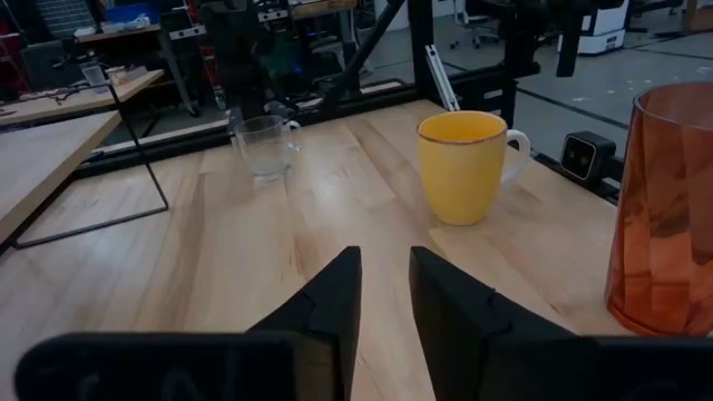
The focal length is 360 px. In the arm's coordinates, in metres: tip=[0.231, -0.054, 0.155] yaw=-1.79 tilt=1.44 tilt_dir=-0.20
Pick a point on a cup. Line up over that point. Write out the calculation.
Cup: pixel (464, 156)
Where the gripper would land: below the picture
Offset right in the picture ≈ 0.077 m
Offset up in the picture ≈ 0.232 m
Picture right, in the arm's axes = (cos(yaw), sin(yaw)) = (cos(-1.79), sin(-1.79)) = (-0.217, -0.976)
Picture up, in the arm's axes = (-sin(yaw), cos(yaw)) = (0.976, -0.217)
Move = offset right × picture right + offset up × picture up = 0.077 × (-0.217, -0.976) + 0.232 × (0.976, -0.217) = (0.210, -0.125) m
New position = tip + move = (0.231, -0.054) + (0.210, -0.125) = (0.441, -0.179) m
Distance to move = √(0.210² + (-0.125)²) = 0.244 m
Lined up already (within 0.02 m)? 0.244 ≥ 0.02, so no
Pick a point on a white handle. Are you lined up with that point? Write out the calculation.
White handle: pixel (516, 135)
Where the gripper would land: below the picture
Offset right in the picture ≈ 0.148 m
Offset up in the picture ≈ 0.289 m
Picture right, in the arm's axes = (cos(yaw), sin(yaw)) = (cos(-1.79), sin(-1.79)) = (-0.217, -0.976)
Picture up, in the arm's axes = (-sin(yaw), cos(yaw)) = (0.976, -0.217)
Move = offset right × picture right + offset up × picture up = 0.148 × (-0.217, -0.976) + 0.289 × (0.976, -0.217) = (0.250, -0.207) m
New position = tip + move = (0.231, -0.054) + (0.250, -0.207) = (0.481, -0.261) m
Distance to move = √(0.250² + (-0.207)²) = 0.325 m
Lined up (within 0.02 m)? 0.325 ≥ 0.02, so no
